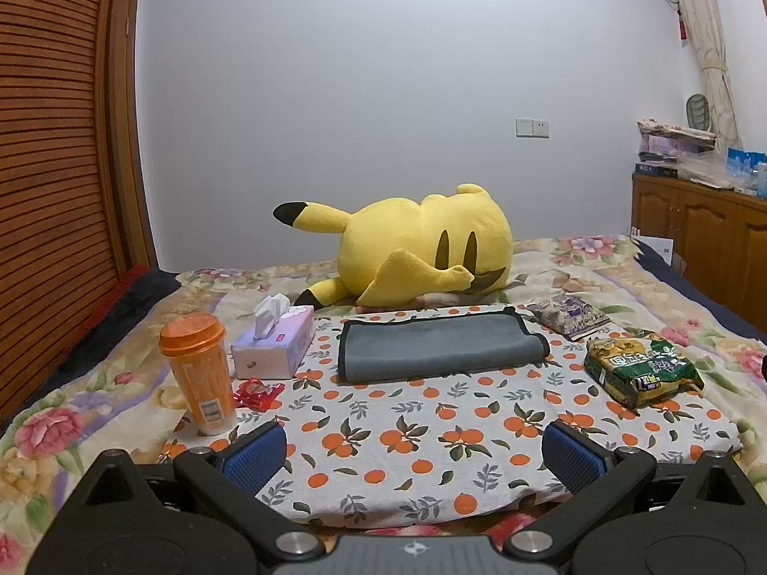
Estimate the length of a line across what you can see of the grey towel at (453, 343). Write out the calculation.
True size: about 30.7 cm
Edges: (339, 353), (542, 336)
Apparent size = sqrt((542 - 339)^2 + (353 - 336)^2) = 204 px
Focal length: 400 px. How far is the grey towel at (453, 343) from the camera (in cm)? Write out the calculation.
Depth = focal length * true size / apparent size = 400 * 30.7 / 204 = 60.2 cm
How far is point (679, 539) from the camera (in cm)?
5.2
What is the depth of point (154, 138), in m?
1.534
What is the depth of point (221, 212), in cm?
175.3
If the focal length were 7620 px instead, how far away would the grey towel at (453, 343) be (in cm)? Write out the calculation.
Depth = focal length * true size / apparent size = 7620 * 30.7 / 204 = 1146.7 cm
